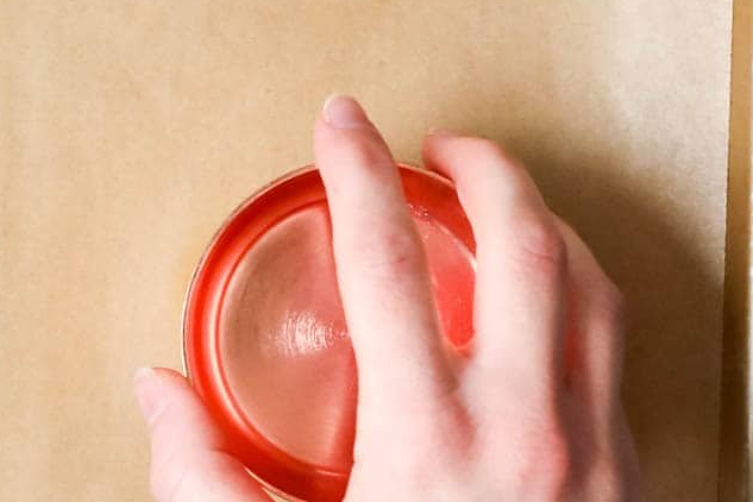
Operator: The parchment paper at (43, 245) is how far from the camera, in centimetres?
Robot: About 51.8 centimetres
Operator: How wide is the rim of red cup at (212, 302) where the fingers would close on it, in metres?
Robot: About 0.064 metres
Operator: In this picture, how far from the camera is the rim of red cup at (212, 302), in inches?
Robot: About 19.0 inches
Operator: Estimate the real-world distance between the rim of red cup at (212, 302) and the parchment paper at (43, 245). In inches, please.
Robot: About 2.1 inches
